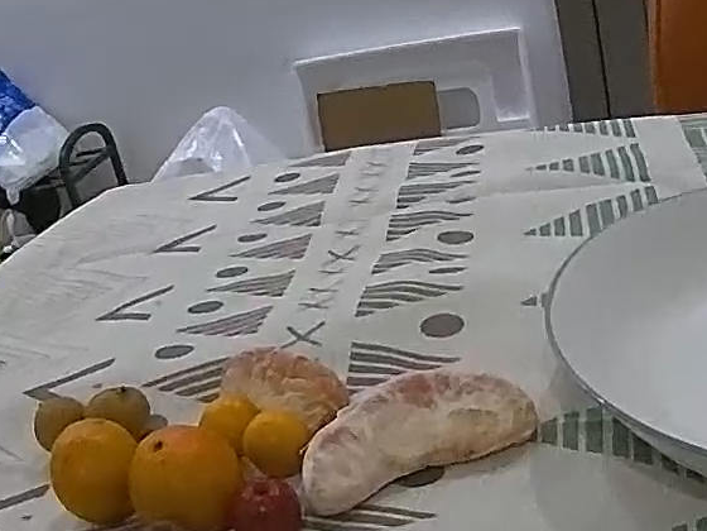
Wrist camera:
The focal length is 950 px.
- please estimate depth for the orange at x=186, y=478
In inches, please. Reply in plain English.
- The orange at x=186, y=478 sits 12.7 inches from the camera.
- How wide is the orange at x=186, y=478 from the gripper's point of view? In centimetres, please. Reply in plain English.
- The orange at x=186, y=478 is approximately 3.9 centimetres in width.
